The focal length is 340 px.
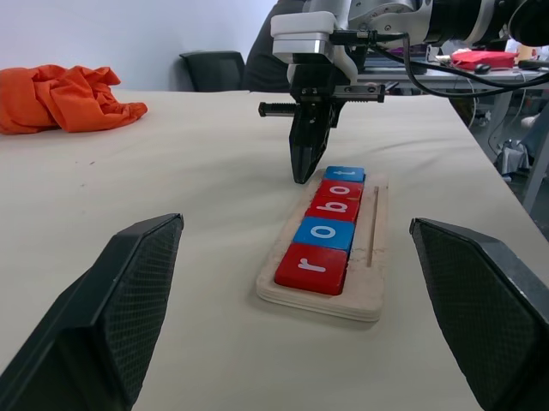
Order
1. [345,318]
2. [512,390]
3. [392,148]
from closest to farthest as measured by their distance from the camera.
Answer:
[512,390], [345,318], [392,148]

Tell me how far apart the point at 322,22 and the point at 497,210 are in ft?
0.644

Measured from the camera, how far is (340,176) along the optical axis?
29.0 cm

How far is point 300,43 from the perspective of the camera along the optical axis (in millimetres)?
243

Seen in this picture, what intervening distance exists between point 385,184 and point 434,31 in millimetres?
148

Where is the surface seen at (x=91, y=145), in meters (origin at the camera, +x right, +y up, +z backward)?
(-0.252, 0.088, -0.466)

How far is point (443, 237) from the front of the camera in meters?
0.086

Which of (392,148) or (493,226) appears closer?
(493,226)

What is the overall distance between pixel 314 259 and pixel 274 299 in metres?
0.031

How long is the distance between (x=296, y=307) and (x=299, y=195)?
135mm

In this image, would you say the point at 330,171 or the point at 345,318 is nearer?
the point at 345,318

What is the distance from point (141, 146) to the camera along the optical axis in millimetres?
448

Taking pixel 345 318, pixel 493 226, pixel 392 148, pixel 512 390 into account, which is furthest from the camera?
pixel 392 148

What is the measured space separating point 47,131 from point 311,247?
52.8 cm

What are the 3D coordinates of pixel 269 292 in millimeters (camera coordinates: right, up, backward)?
(-2, -44, -178)

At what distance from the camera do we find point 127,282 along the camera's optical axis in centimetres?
6.4

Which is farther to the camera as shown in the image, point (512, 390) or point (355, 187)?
point (355, 187)

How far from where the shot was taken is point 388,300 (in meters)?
0.175

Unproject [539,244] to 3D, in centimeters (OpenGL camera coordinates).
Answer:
(17.7, -2.4, -22.2)

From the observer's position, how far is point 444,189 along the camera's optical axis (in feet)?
0.983

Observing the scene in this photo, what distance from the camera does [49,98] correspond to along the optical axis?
1.493 ft

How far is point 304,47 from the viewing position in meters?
0.243

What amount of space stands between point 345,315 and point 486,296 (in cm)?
10.2
